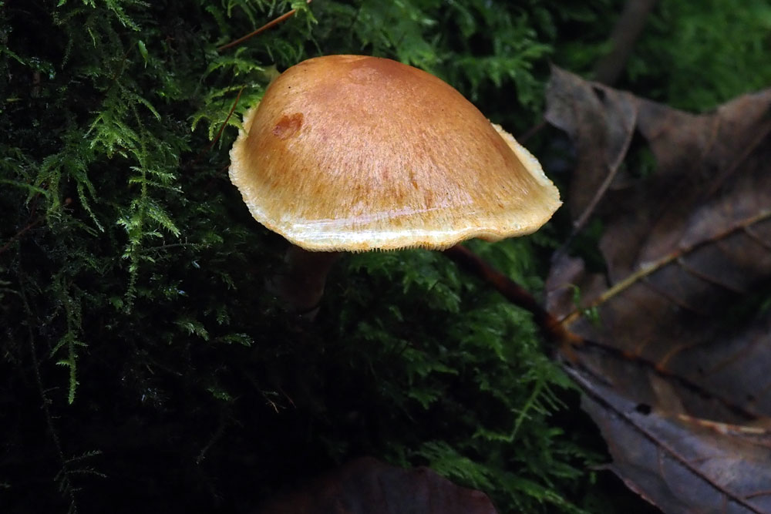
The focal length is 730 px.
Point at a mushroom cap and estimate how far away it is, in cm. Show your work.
Pixel: (382, 162)
Endpoints: (239, 136), (558, 192)
Apparent span = √((558 - 239)² + (192 - 136)²) = 324 px
True span ≈ 4.6 cm
Depth = focal length × true span / apparent span = 730 × 4.6 / 324 = 10.4 cm
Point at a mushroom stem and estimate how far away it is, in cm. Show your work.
Pixel: (304, 279)
Endpoints: (295, 311), (312, 252)
Apparent span = √((312 - 295)² + (311 - 252)²) = 61 px
True span ≈ 1.1 cm
Depth = focal length × true span / apparent span = 730 × 1.1 / 61 = 13.2 cm
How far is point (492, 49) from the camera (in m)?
0.176
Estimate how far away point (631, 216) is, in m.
0.157
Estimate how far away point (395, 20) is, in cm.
15.0
